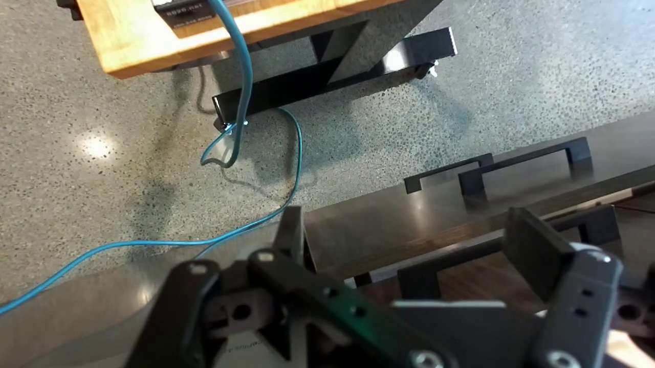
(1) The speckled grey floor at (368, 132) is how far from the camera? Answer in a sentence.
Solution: The speckled grey floor at (368, 132) appears at a camera distance of 104.6 centimeters.
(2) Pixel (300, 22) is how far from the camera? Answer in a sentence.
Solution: Pixel (300, 22) appears at a camera distance of 32.6 centimeters.
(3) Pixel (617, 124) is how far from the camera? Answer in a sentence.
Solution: Pixel (617, 124) appears at a camera distance of 93.1 centimeters.
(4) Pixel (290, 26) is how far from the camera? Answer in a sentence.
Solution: Pixel (290, 26) appears at a camera distance of 32.7 centimeters.
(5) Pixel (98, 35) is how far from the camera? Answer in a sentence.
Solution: Pixel (98, 35) appears at a camera distance of 29.3 centimeters.
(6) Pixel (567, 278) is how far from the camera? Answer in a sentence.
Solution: Pixel (567, 278) appears at a camera distance of 9.7 centimeters.
